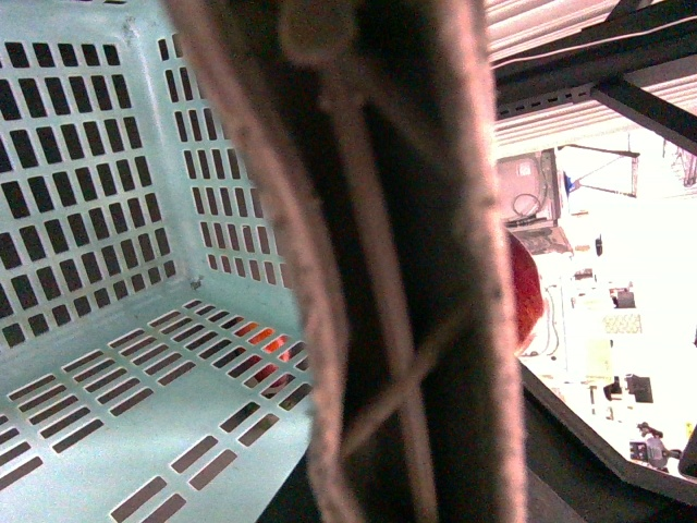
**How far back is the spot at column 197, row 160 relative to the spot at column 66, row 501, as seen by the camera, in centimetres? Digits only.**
9.9

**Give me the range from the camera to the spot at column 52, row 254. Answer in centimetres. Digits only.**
26.5

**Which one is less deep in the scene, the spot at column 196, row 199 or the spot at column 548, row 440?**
spot at column 548, row 440

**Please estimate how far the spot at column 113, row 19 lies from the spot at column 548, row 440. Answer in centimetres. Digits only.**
31.4

